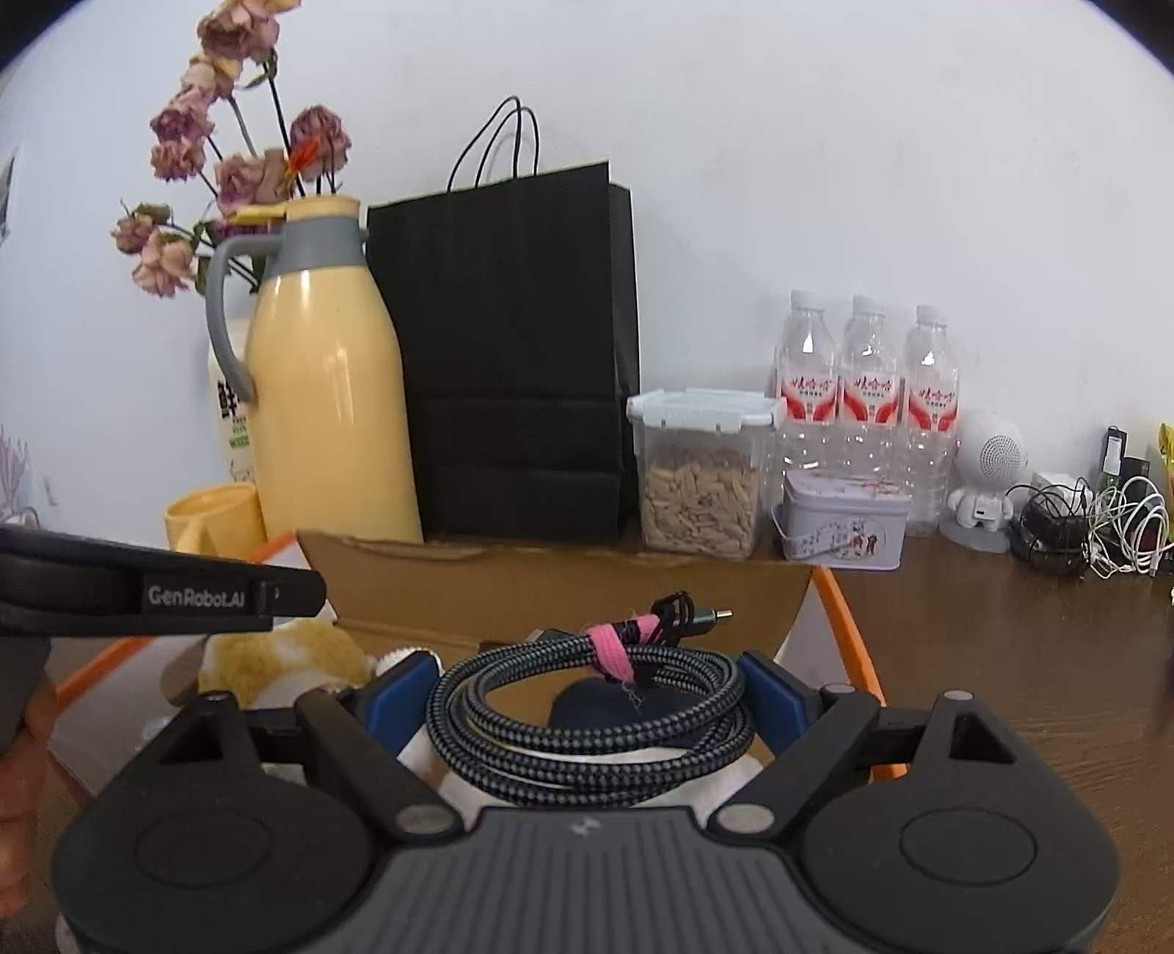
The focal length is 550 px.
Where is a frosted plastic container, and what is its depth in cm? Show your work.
Position in the image: (703, 445)
Edge pixels: (638, 468), (766, 476)
Size in pixels = sqrt((766 - 638)^2 + (476 - 468)^2) = 128 px
Physical size: about 10.5 cm
Distance from the camera = focal length * physical size / size in pixels = 550 * 10.5 / 128 = 45.1 cm
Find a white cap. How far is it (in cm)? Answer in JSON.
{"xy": [800, 299], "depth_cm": 45.1}
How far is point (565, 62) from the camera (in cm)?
43.0
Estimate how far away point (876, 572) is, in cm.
41.4
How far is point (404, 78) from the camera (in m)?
0.466
